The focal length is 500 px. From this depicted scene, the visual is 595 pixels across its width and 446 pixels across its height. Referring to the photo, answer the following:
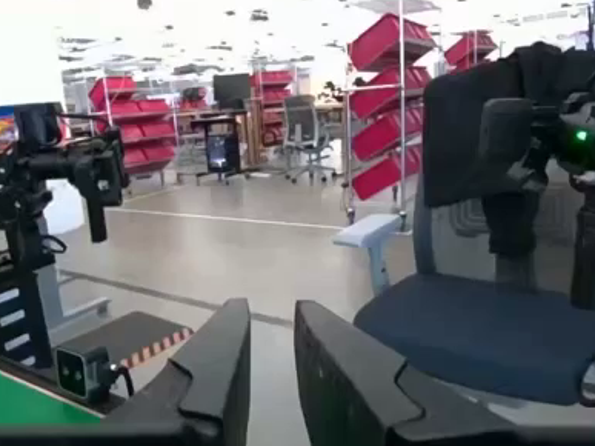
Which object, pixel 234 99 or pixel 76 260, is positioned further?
pixel 234 99

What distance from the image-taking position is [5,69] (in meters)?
3.12

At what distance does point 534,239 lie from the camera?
137.5 centimetres

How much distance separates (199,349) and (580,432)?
53 mm

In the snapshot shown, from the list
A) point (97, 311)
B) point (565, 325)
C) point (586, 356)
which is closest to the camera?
point (586, 356)

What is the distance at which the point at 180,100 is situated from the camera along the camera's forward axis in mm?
4592

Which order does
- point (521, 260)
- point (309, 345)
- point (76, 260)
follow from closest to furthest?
point (309, 345), point (521, 260), point (76, 260)

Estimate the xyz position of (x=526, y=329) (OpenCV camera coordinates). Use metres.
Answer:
(0.513, 0.244, 1.204)

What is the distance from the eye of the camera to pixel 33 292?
83.1 centimetres

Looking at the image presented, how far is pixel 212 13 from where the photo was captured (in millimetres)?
4382

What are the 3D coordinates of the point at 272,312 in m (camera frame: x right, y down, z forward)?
(-0.133, 0.457, 2.530)

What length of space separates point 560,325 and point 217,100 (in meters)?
3.84

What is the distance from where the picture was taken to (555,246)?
135.0cm

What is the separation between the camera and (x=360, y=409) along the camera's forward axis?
0.226ft

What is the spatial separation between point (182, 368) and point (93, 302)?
9.903 feet

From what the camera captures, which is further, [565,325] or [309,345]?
[565,325]

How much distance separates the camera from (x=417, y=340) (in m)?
1.17

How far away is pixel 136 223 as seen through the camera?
427.7 cm

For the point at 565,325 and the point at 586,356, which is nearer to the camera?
the point at 586,356

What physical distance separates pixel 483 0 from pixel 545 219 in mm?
3066

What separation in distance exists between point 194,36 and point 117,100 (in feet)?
3.15

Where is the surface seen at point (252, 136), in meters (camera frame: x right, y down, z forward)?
(-0.424, -0.796, 4.577)

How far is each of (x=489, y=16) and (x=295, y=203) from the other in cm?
203.2
